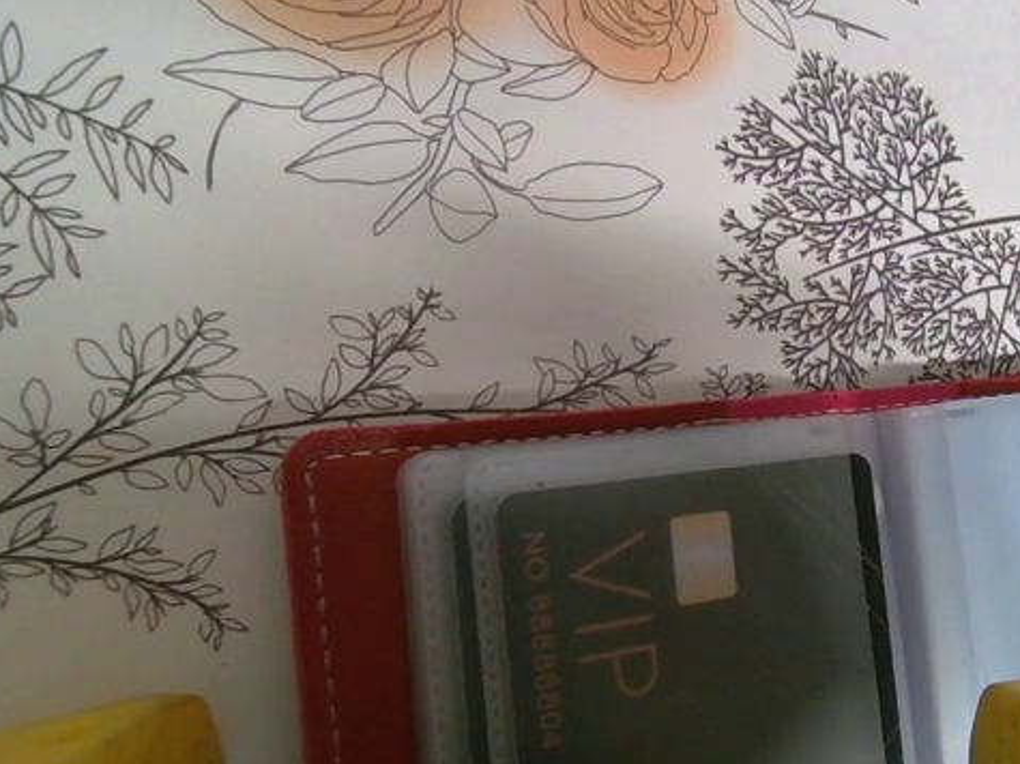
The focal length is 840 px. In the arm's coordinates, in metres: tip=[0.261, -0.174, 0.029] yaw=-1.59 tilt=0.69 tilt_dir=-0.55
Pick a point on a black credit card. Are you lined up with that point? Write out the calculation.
Black credit card: pixel (696, 709)
Going straight down, the gripper lands at: (602, 704)
Gap right in the picture ≈ 0.012 m
Gap up in the picture ≈ -0.002 m
Picture right, in the arm's axes = (cos(yaw), sin(yaw)) = (cos(-1.59), sin(-1.59)) = (-0.019, -1.000)
Picture up, in the arm's axes = (-sin(yaw), cos(yaw)) = (1.000, -0.019)
Move = gap right · picture right + gap up · picture up = 0.012 · (-0.019, -1.000) + (-0.002) · (1.000, -0.019) = (-0.002, -0.012) m
New position = tip + move = (0.261, -0.174) + (-0.002, -0.012) = (0.259, -0.186) m
Length of the move = √((-0.002)² + (-0.012)²) = 0.012 m
Lined up (within 0.02 m)? 0.012 < 0.02, so yes
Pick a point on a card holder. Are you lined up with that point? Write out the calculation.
Card holder: pixel (331, 625)
Going straight down, the gripper lands at: (602, 704)
Gap right in the picture ≈ -0.030 m
Gap up in the picture ≈ 0.009 m
Picture right, in the arm's axes = (cos(yaw), sin(yaw)) = (cos(-1.59), sin(-1.59)) = (-0.019, -1.000)
Picture up, in the arm's axes = (-sin(yaw), cos(yaw)) = (1.000, -0.019)
Move = gap right · picture right + gap up · picture up = -0.030 · (-0.019, -1.000) + 0.009 · (1.000, -0.019) = (0.010, 0.030) m
New position = tip + move = (0.261, -0.174) + (0.010, 0.030) = (0.271, -0.144) m
Length of the move = √(0.010² + 0.030²) = 0.032 m
Lined up (within 0.02 m)? 0.032 ≥ 0.02, so no
